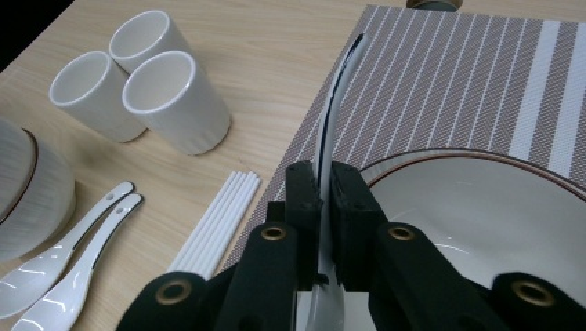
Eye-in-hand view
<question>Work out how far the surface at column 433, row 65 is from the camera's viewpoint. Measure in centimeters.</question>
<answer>25.2</answer>
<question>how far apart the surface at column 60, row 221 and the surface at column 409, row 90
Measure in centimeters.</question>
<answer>31.4</answer>
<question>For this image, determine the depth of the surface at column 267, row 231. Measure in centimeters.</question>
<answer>7.1</answer>
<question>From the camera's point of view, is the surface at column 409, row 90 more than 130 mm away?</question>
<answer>yes</answer>
